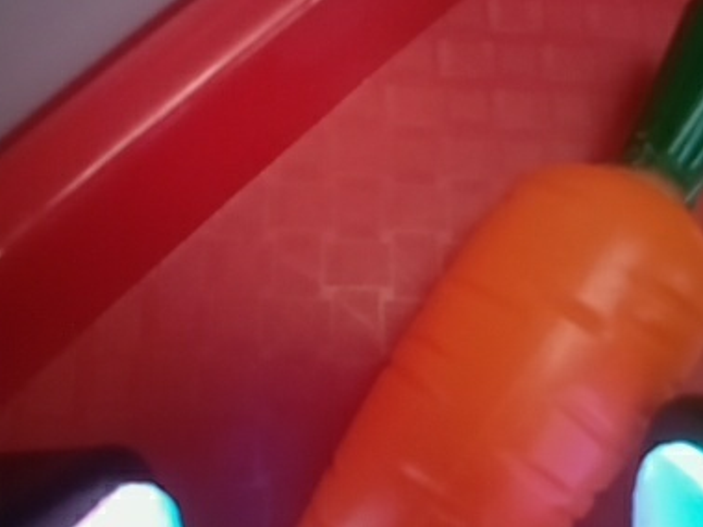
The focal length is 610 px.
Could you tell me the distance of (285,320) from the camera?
8.6 centimetres

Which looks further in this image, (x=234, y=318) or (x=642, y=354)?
(x=234, y=318)

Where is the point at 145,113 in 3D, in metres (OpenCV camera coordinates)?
(-0.026, -0.019, 0.078)

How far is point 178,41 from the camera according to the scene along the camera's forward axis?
0.08 m

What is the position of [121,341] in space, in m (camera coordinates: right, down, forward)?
(-0.031, 0.010, 0.085)

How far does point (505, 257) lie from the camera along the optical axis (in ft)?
0.22

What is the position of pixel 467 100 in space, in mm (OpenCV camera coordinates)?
(17, -25, 90)

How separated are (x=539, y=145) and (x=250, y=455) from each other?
61mm

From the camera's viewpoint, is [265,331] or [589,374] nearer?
[589,374]

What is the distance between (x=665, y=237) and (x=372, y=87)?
0.05 metres

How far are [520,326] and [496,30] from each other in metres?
0.05

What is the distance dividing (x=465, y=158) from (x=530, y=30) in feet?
0.08

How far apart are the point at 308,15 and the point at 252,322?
0.139 feet

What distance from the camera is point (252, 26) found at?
8.0cm

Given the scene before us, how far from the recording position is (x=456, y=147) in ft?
0.29

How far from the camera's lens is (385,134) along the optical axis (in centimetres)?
8.9

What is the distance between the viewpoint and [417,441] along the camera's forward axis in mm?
65

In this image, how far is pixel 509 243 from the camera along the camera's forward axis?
0.07 m

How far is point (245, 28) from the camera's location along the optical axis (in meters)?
0.08

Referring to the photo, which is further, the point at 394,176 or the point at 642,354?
the point at 394,176

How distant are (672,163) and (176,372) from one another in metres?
0.07
